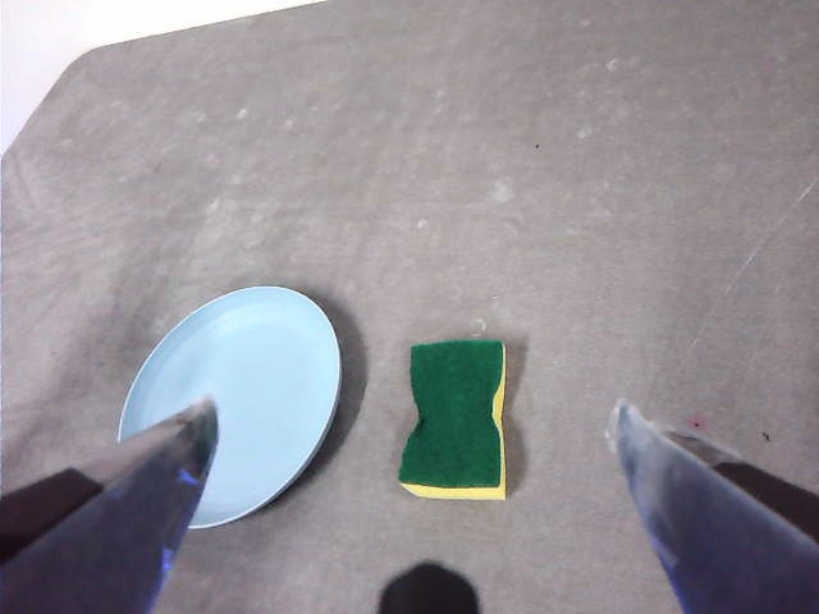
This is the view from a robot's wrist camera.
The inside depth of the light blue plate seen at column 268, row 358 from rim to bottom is 1.7 centimetres.
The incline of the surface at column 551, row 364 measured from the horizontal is 0°.
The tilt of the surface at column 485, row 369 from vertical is 76°.
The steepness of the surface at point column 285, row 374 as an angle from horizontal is 1°.
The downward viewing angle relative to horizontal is 54°.
